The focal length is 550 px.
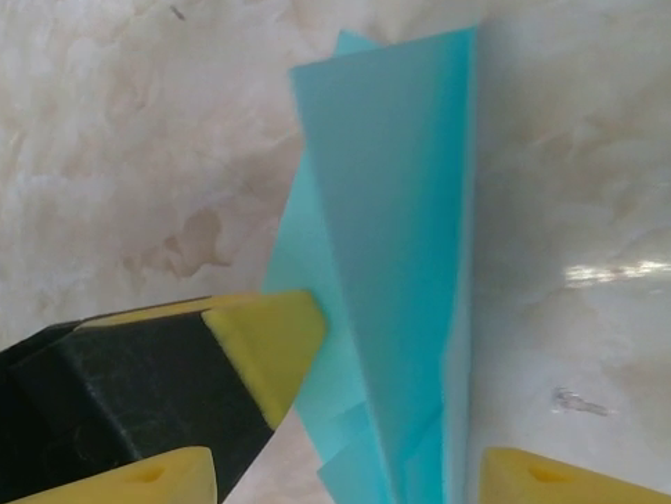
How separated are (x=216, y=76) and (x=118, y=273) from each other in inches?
4.37

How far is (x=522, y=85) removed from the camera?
0.151 meters

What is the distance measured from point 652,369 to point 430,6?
0.121 m

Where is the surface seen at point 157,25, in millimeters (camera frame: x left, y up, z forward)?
(81, 103, 250)

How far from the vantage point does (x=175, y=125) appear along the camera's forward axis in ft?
0.795

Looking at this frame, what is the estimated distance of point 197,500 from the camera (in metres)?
0.084

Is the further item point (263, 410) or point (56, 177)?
point (56, 177)

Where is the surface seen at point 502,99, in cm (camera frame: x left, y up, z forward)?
(-4.7, 4.3, 15.4)

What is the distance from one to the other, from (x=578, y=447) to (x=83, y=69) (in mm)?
286

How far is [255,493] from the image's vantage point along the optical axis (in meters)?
0.214

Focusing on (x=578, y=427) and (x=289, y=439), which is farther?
(x=289, y=439)

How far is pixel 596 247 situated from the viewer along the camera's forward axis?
139 mm

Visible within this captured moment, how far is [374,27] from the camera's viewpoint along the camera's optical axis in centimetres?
18.0

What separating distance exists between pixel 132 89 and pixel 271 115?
9.5cm

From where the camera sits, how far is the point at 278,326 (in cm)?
14.5

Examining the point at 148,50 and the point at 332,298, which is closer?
the point at 332,298

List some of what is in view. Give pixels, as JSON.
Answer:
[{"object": "folded paper", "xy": [400, 248]}]

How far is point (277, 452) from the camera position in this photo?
20.6 cm
